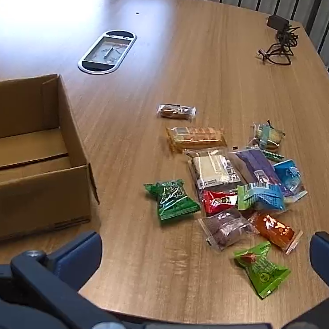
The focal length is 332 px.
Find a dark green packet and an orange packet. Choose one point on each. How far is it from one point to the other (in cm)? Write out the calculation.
Dark green packet: pixel (171, 201), depth ~ 41.5 cm
Orange packet: pixel (272, 226), depth ~ 41.9 cm
Difference across the image ~ 13.5 cm
Depth difference = 41.9 - 41.5 = 0.4 cm
Straight-line distance = sqrt(difference across the image**2 + depth difference**2) = sqrt(13.5**2 + 0.4**2) = 13.5 cm
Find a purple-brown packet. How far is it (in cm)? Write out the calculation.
Pixel: (228, 231)
Opposite edges: (206, 237), (245, 218)
Size in the image = sqrt((245 - 206)**2 + (237 - 218)**2) = 43 px
Actual size ~ 5.4 cm
Distance = focal length * actual size / size in the image = 332 * 5.4 / 43 = 41.7 cm
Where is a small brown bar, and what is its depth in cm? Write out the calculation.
Pixel: (177, 111)
Opposite edges: (157, 110), (196, 113)
Size in the image = sqrt((196 - 157)**2 + (113 - 110)**2) = 39 px
Actual size ~ 6.9 cm
Distance = focal length * actual size / size in the image = 332 * 6.9 / 39 = 58.7 cm
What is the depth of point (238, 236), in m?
0.405
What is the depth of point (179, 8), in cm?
107.4
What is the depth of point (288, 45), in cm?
96.6
